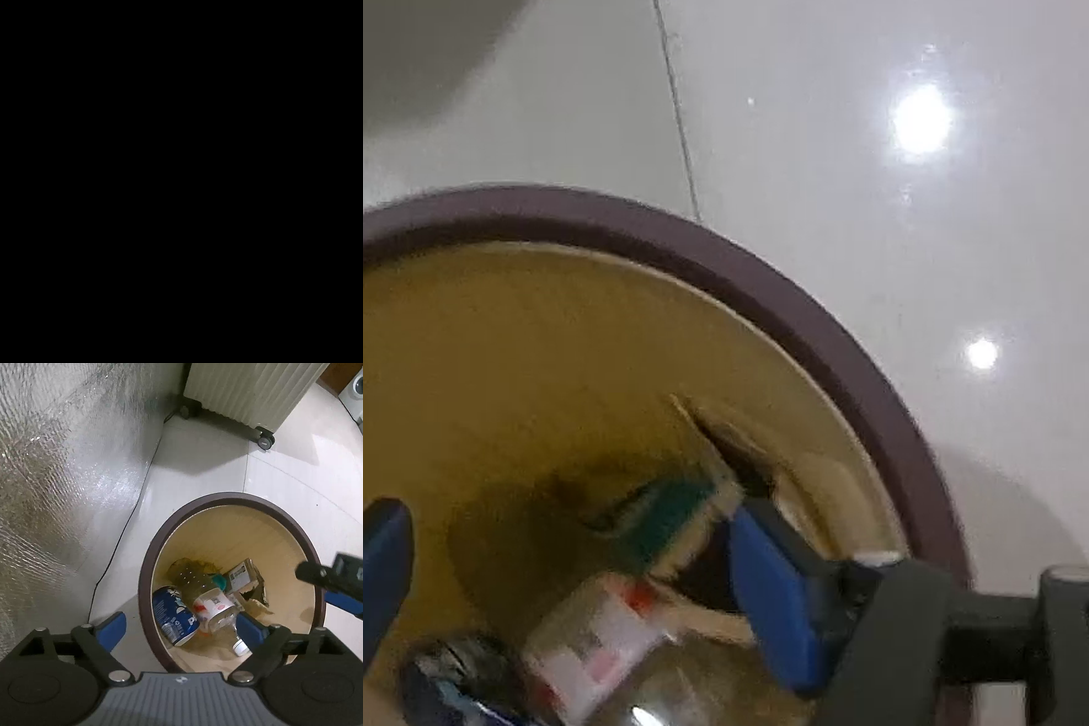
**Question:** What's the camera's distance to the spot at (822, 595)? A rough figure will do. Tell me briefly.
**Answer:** About 10 cm from the camera.

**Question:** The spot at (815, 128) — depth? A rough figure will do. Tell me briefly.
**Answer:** 52 cm or so.

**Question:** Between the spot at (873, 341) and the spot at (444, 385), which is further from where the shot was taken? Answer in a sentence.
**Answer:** The spot at (873, 341) is the more distant one.

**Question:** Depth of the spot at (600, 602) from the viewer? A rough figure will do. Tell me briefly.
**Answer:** Around 34 cm.

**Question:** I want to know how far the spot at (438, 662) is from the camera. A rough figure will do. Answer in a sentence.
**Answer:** It's about 36 cm away.

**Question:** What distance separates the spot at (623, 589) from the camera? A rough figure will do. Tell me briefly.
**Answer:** Estimated at 35 cm.

